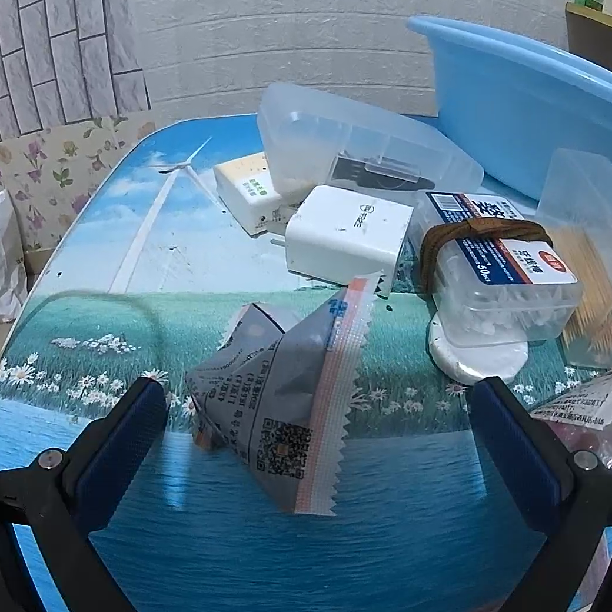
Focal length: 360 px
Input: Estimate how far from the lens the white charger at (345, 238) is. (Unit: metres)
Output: Approx. 0.134 metres.
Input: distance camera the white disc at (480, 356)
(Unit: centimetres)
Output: Approx. 11.4 centimetres.
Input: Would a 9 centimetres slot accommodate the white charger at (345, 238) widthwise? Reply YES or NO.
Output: YES.
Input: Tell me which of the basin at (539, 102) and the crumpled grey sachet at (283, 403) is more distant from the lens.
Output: The basin.
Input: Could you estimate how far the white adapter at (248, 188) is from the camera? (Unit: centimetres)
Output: Approx. 16.3 centimetres.
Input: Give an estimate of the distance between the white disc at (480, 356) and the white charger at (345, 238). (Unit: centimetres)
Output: Approx. 6.5 centimetres.
